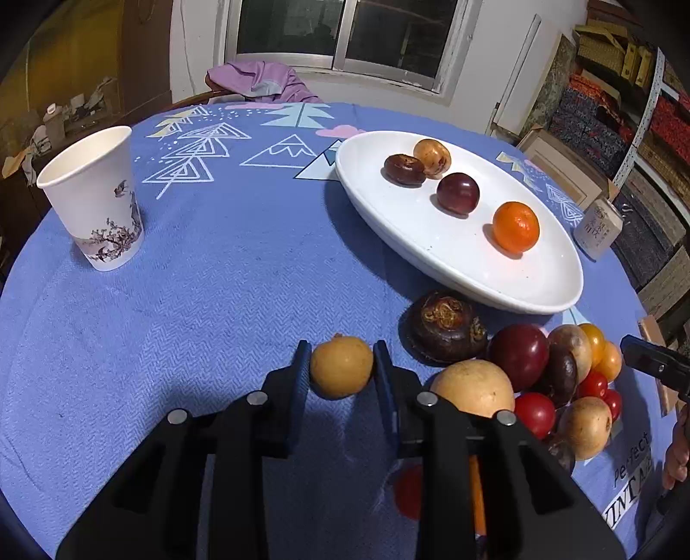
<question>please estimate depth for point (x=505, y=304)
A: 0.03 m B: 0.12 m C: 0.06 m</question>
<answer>B: 0.12 m</answer>
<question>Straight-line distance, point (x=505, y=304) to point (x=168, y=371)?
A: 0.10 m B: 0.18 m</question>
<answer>B: 0.18 m</answer>
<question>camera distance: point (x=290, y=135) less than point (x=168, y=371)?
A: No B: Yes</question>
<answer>A: No</answer>
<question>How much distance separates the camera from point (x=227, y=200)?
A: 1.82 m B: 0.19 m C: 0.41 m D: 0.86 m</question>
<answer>B: 0.19 m</answer>
